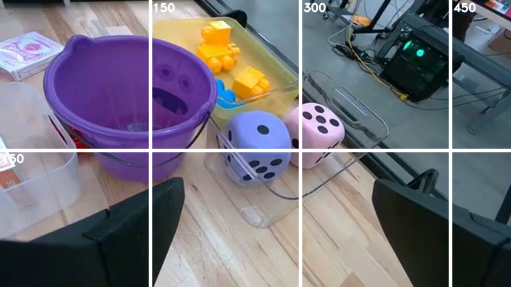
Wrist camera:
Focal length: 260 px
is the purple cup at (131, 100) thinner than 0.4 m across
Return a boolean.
True

